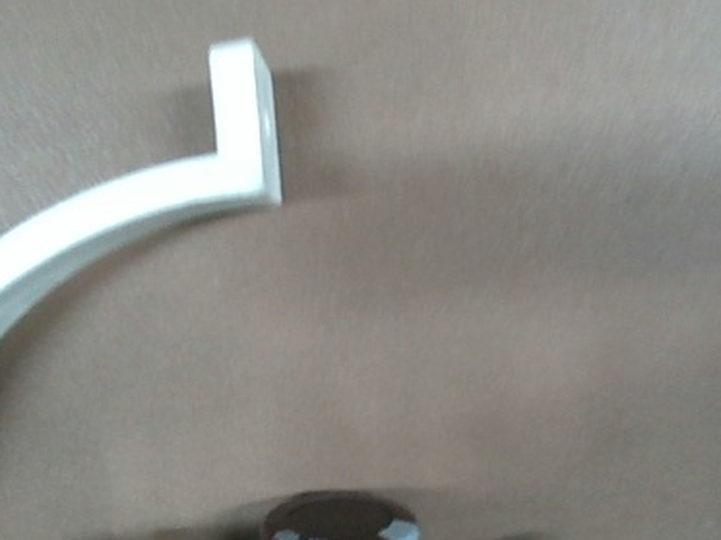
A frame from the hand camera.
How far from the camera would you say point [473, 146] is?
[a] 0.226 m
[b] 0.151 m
b
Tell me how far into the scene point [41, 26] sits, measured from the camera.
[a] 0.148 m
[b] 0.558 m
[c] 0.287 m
a
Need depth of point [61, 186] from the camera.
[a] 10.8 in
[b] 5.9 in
b
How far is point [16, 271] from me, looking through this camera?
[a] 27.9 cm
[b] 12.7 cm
b
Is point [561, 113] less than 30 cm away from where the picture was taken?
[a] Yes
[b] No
a
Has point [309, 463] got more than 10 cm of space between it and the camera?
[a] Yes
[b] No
a
